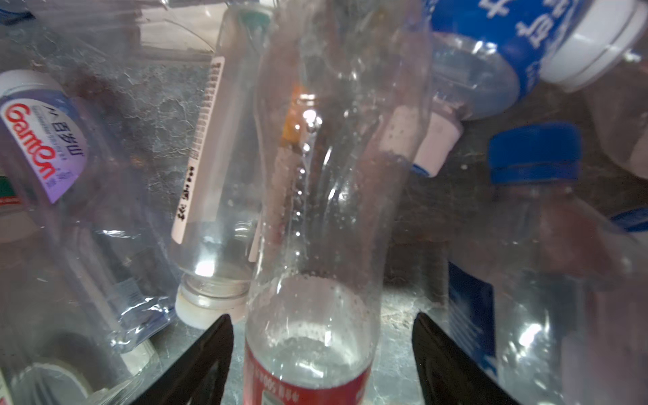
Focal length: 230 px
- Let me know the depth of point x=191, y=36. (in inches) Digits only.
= 6.5
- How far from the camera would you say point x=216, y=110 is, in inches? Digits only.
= 4.1
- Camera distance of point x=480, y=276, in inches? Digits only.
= 3.7
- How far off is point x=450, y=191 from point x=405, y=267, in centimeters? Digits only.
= 5.2
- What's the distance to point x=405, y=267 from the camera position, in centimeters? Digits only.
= 14.5
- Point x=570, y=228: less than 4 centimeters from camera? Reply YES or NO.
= NO
